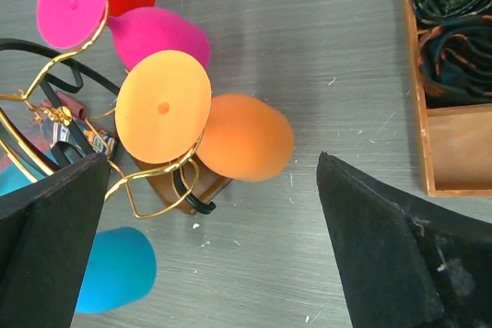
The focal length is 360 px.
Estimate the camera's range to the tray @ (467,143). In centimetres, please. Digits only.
39.5
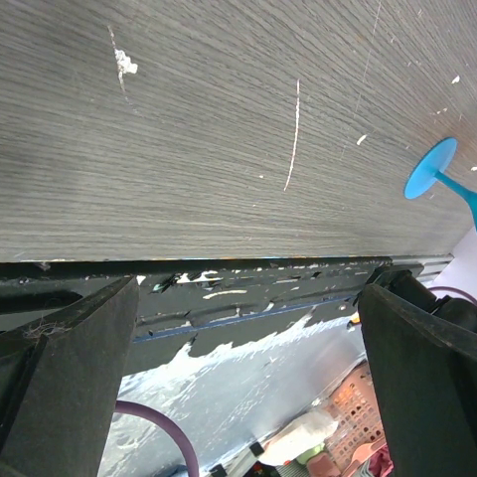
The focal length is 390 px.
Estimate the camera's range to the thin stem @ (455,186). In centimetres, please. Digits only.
39.1
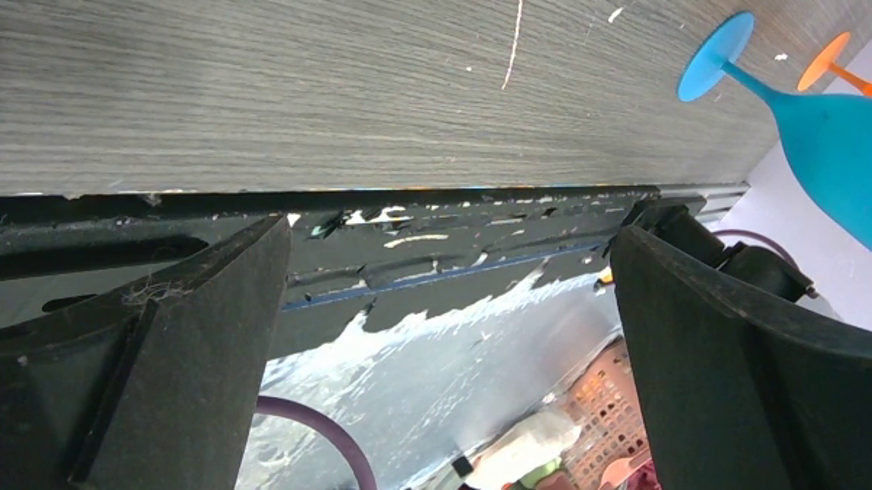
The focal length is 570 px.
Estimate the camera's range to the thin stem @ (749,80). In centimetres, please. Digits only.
39.0
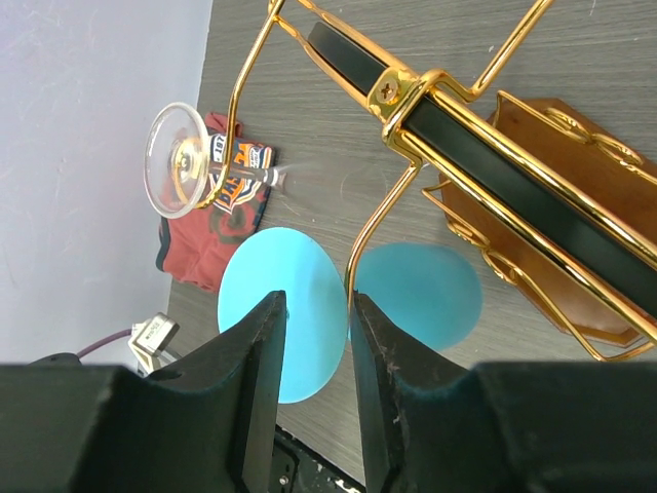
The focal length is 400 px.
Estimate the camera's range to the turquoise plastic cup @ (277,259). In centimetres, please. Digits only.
17.3
